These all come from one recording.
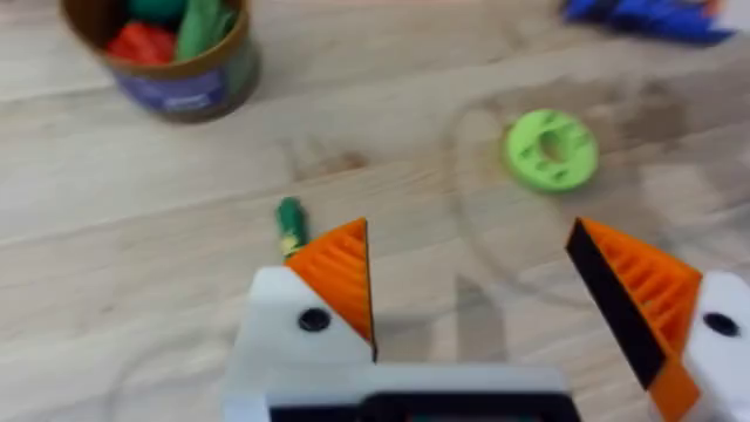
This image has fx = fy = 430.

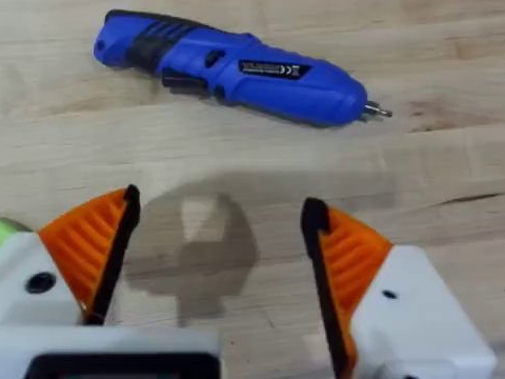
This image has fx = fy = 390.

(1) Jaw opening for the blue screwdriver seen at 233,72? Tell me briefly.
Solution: The blue screwdriver seen at 233,72 is roughly 0.051 metres across.
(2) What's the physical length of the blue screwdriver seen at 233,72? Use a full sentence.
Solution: Measured along its longest side, the blue screwdriver seen at 233,72 is about 0.204 metres.
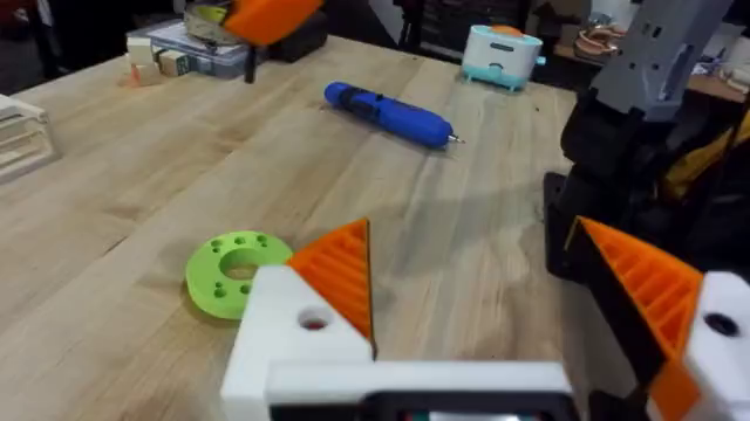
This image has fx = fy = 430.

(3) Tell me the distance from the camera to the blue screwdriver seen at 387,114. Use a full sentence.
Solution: The distance between the lens and the blue screwdriver seen at 387,114 is 0.597 metres.
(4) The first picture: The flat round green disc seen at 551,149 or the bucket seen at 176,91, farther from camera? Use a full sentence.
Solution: Between the flat round green disc seen at 551,149 and the bucket seen at 176,91, the greater distance from the camera belongs to the flat round green disc.
